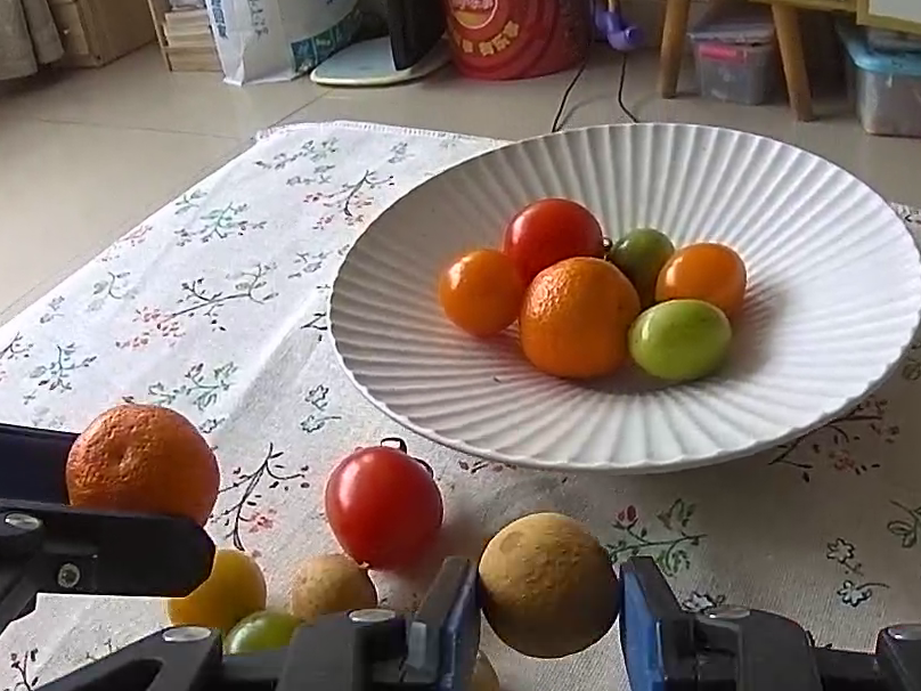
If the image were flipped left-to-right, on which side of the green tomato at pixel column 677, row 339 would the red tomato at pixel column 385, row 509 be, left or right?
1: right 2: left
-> 1
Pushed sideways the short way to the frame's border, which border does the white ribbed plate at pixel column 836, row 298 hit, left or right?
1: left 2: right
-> 2
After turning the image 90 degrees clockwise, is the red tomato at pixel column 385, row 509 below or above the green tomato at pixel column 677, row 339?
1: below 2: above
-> 2
